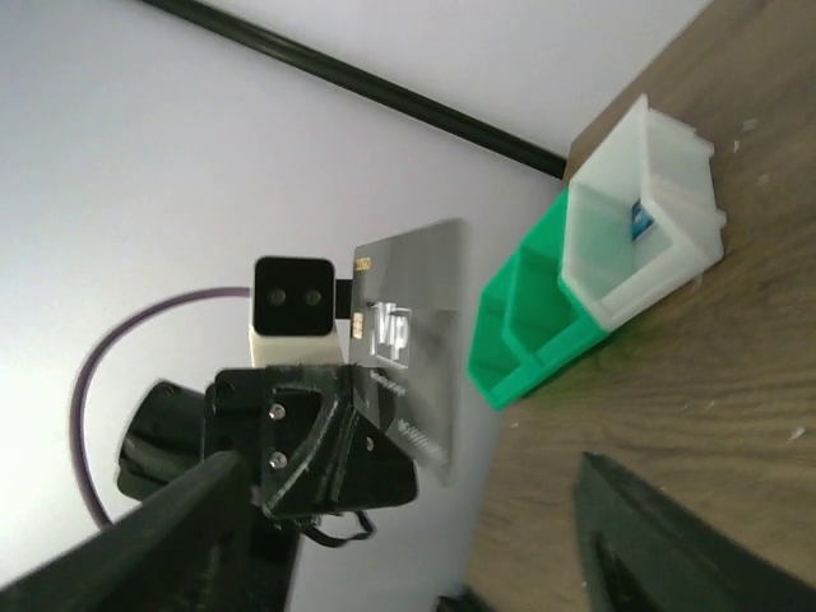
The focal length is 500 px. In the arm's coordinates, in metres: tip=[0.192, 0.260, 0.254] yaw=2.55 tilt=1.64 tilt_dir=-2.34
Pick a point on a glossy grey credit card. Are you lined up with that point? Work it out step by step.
Glossy grey credit card: at (406, 287)
Spot straight below the gripper: right of the picture
Error right in the picture ≈ 0.028 m, ignoring height (the point only appears left of the landing spot because of the viewpoint)
Error up in the picture ≈ 0.038 m
Picture right, in the arm's axes = (cos(yaw), sin(yaw)) = (cos(2.55), sin(2.55)) = (-0.830, 0.558)
Picture up, in the arm's axes = (-sin(yaw), cos(yaw)) = (-0.558, -0.830)
Move = error right × picture right + error up × picture up = 0.028 × (-0.830, 0.558) + 0.038 × (-0.558, -0.830) = (-0.044, -0.016) m
New position = tip + move = (0.192, 0.260) + (-0.044, -0.016) = (0.148, 0.244) m
Distance to move = √((-0.044)² + (-0.016)²) = 0.047 m
Lined up (within 0.02 m)? 0.047 ≥ 0.02, so no
